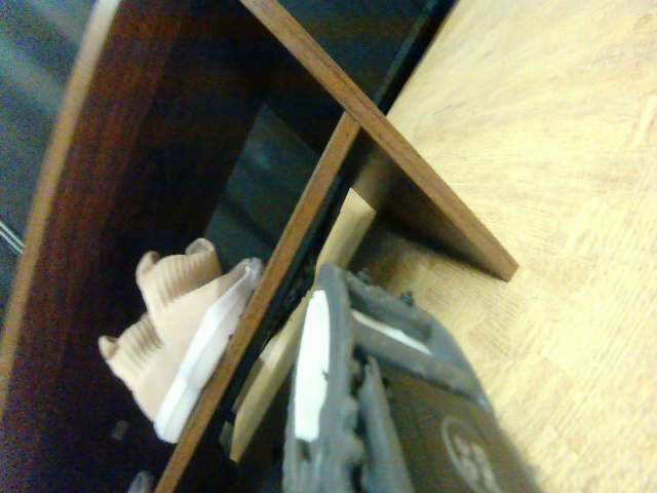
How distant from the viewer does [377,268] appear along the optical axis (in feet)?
0.988

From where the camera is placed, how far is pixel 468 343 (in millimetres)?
166

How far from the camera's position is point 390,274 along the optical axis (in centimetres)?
27.3

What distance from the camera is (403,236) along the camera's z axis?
0.286 m

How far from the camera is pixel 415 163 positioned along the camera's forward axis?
0.451ft

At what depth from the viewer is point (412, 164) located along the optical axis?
137mm
